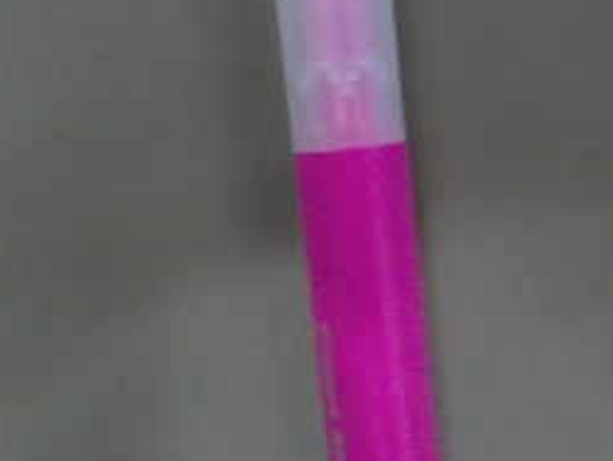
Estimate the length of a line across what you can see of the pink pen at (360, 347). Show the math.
True size ≈ 1.5 cm
Opposite edges: (318, 352), (428, 340)
Apparent size = √((428 − 318)² + (352 − 340)²) = 111 px
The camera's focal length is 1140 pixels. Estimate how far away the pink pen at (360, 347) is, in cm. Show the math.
Distance from the camera = focal length × true size ÷ apparent size = 1140 × 1.5 ÷ 111 = 15.4 cm
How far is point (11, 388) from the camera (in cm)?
16.8
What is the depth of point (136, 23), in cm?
16.0
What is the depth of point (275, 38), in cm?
16.0
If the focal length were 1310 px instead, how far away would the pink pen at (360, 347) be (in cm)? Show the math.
Distance from the camera = focal length × true size ÷ apparent size = 1310 × 1.5 ÷ 111 = 17.7 cm
